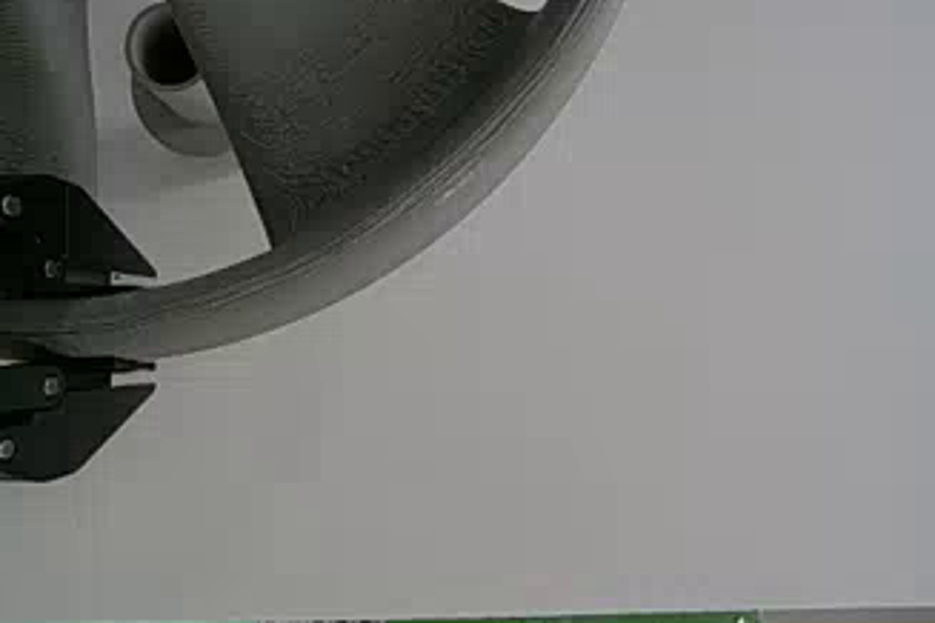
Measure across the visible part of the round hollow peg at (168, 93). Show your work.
Physical size ≈ 6.2 cm
Endpoints: (135, 19), (196, 155)
Size in the image = √((196 - 135)² + (155 - 19)²) = 149 px
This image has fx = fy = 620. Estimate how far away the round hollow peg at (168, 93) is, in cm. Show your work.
Distance from the camera = focal length · physical size / size in the image = 620 · 6.2 / 149 = 25.8 cm
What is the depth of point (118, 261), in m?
0.132
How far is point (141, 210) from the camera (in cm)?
36.6
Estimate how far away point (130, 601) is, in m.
0.366
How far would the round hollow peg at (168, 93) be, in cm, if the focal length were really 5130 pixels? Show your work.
Distance from the camera = focal length · physical size / size in the image = 5130 · 6.2 / 149 = 213.5 cm
